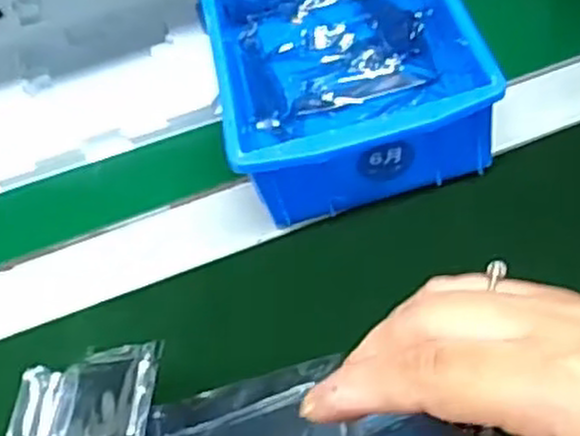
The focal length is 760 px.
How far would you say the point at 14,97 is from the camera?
19.78 inches

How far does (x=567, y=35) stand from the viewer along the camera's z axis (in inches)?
20.83

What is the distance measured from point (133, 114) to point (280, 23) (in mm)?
106

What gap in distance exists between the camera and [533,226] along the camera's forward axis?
0.431 metres

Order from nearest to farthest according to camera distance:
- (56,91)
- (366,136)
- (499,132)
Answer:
(366,136)
(499,132)
(56,91)

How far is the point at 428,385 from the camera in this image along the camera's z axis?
19.2 cm

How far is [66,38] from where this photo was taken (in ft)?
1.737

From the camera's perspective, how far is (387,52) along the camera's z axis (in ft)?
1.493

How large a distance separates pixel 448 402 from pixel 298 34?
0.334 metres

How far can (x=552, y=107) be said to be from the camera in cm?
41.3

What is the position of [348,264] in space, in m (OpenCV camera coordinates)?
(0.033, 0.025, 0.418)

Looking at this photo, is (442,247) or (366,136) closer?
(366,136)

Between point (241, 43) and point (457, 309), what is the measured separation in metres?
0.323

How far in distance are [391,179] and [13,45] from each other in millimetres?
279

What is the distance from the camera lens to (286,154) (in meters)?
0.352

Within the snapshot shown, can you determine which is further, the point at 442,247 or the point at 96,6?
the point at 96,6

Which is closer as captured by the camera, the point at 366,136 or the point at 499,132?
the point at 366,136

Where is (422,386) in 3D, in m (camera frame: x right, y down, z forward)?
(0.034, 0.043, 0.192)

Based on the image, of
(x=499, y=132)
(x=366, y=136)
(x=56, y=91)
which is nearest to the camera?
(x=366, y=136)

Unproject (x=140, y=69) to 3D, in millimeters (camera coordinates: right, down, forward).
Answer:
(-89, -92, 498)

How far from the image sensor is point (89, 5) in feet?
1.797

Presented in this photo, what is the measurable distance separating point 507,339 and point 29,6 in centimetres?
46.0
